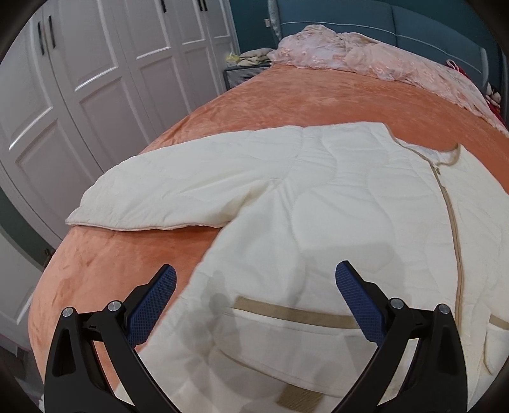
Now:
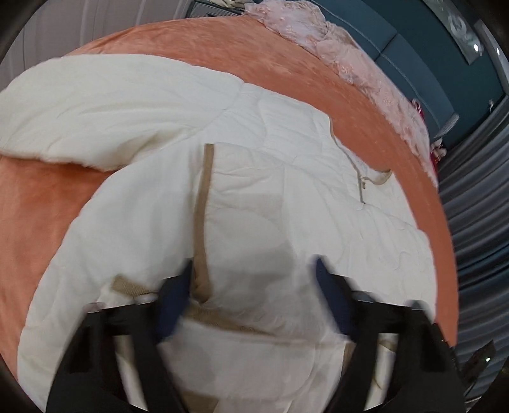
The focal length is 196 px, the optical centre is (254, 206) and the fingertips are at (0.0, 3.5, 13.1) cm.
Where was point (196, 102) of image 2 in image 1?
[271, 159]
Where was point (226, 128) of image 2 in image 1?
[302, 170]
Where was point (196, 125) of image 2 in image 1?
[278, 176]
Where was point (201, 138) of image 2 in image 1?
[286, 185]
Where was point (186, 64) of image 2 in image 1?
[249, 131]
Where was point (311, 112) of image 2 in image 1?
[367, 127]
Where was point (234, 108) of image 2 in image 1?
[303, 152]
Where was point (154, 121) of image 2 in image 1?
[244, 183]
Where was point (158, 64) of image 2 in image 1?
[227, 139]
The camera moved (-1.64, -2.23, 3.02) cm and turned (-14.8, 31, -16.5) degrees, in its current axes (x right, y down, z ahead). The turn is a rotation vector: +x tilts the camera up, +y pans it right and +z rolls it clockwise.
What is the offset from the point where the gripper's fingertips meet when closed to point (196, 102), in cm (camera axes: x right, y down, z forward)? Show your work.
Same point in image 1: (271, 159)
Lens distortion: too large to triangulate
Depth by eye ≈ 17.4 cm
Right of the camera ≈ -5.9 cm
Down from the camera ≈ -10.5 cm
Offset = (right, down, depth) - fingertips = (-5.9, -10.5, 17.4) - (0.0, 3.5, 13.1) = (-5.9, -14.0, 4.3) cm
Is that point where the fingertips would close? no
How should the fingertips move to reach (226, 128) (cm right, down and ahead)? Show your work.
Same point in image 1: (302, 170)
Lens distortion: too large to triangulate
Depth by eye ≈ 17.9 cm
Right of the camera ≈ -2.7 cm
Down from the camera ≈ -7.6 cm
Offset = (right, down, depth) - fingertips = (-2.7, -7.6, 17.9) - (0.0, 3.5, 13.1) = (-2.7, -11.1, 4.8) cm
Is that point where the fingertips would close? no
